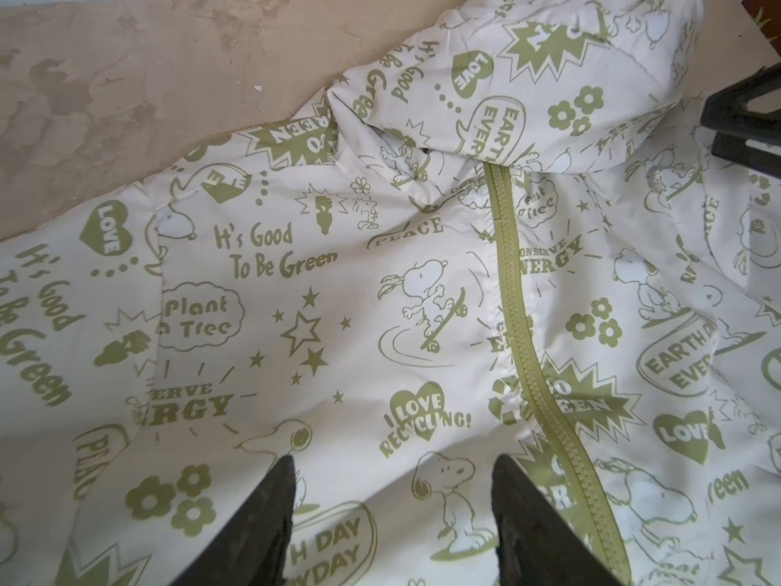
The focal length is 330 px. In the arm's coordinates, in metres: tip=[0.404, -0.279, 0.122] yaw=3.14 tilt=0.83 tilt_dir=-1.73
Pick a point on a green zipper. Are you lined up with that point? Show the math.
Green zipper: at (591, 513)
Going straight down, the gripper lands at: (365, 446)
Gap right in the picture ≈ 0.114 m
Gap up in the picture ≈ -0.029 m
Picture right, in the arm's axes = (cos(yaw), sin(yaw)) = (cos(3.14), sin(3.14)) = (-1.000, 0.002)
Picture up, in the arm's axes = (-sin(yaw), cos(yaw)) = (-0.002, -1.000)
Move = gap right × picture right + gap up × picture up = 0.114 × (-1.000, 0.002) + (-0.029) × (-0.002, -1.000) = (-0.114, 0.029) m
New position = tip + move = (0.404, -0.279) + (-0.114, 0.029) = (0.290, -0.250) m
Length of the move = √((-0.114)² + 0.029²) = 0.118 m
Lined up (within 0.02 m)? 0.118 ≥ 0.02, so no
